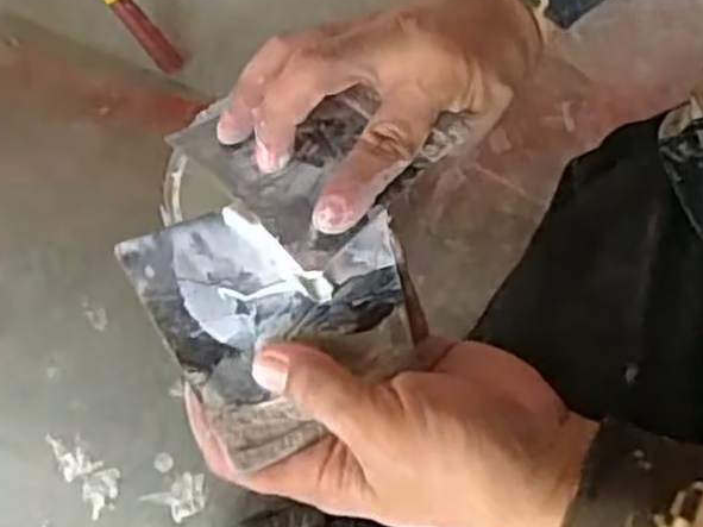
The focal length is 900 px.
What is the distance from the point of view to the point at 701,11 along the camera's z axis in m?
0.873

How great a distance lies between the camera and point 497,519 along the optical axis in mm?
342

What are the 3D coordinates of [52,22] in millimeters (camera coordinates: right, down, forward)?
(-319, -258, 936)

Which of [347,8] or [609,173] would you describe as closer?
[609,173]

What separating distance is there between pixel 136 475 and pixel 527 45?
60.4 centimetres

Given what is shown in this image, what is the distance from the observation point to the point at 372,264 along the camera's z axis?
0.384 m

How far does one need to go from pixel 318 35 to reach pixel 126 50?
0.594 metres

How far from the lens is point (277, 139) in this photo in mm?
380

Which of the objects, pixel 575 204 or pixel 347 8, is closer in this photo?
pixel 575 204

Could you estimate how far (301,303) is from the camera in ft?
1.242

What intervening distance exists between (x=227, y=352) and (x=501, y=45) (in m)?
0.179

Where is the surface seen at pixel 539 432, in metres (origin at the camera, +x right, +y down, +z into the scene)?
(0.071, 0.062, 0.355)

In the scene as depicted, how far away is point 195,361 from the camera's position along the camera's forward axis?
14.56 inches

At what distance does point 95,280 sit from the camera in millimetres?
905

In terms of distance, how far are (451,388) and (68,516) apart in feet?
2.026

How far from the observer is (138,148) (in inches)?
36.25

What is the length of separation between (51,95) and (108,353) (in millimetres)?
273

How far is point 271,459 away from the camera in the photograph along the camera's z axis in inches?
14.43

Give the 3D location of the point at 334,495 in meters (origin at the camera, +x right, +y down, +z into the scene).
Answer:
(-0.006, 0.086, 0.359)

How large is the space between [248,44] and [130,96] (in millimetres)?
134
